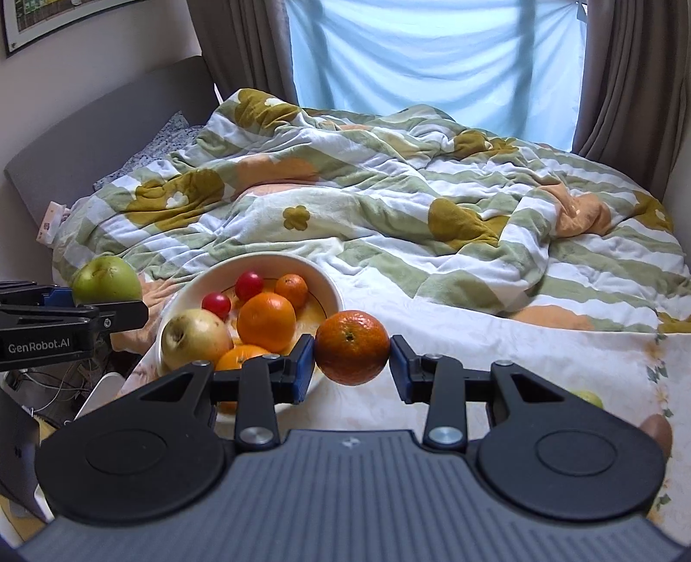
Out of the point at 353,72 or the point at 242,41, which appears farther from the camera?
the point at 353,72

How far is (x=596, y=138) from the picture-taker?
0.88 meters

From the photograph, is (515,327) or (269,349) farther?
(515,327)

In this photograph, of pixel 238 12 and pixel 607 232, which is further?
pixel 238 12

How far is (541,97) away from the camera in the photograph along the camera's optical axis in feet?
3.32

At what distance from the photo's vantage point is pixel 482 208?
2.368 ft

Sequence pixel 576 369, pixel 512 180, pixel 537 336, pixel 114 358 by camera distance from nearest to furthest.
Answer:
pixel 576 369, pixel 537 336, pixel 512 180, pixel 114 358

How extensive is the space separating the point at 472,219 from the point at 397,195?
0.602 feet

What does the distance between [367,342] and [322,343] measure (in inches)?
0.70

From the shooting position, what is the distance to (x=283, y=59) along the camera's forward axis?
1150 millimetres

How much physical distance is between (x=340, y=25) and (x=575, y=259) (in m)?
1.27

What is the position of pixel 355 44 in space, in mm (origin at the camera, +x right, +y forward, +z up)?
(29, 1157, 956)

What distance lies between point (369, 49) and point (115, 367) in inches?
62.06

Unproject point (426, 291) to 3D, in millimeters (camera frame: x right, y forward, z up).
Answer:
(123, 506, -41)

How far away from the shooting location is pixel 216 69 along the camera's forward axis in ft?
4.05

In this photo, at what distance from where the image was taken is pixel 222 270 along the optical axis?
0.34 m

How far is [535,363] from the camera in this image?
0.26 metres

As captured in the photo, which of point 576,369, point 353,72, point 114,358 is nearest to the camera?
point 576,369

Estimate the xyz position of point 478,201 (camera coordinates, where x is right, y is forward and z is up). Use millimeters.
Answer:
(320, 744, 159)

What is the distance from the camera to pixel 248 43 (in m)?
1.10

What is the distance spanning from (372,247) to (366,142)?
1.141ft

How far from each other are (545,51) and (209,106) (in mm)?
1506

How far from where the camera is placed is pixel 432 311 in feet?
1.06
